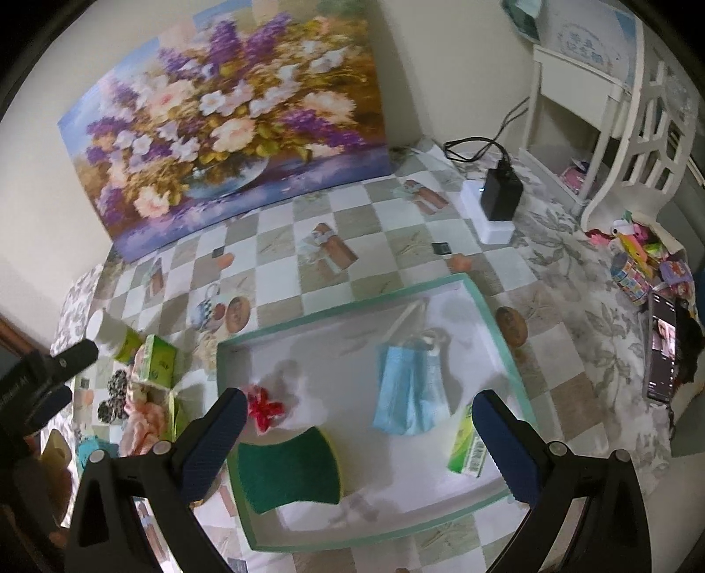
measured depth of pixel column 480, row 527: 7 in
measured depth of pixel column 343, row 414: 10 in
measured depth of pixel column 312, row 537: 8 in
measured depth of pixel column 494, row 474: 8 in
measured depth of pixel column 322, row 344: 12 in
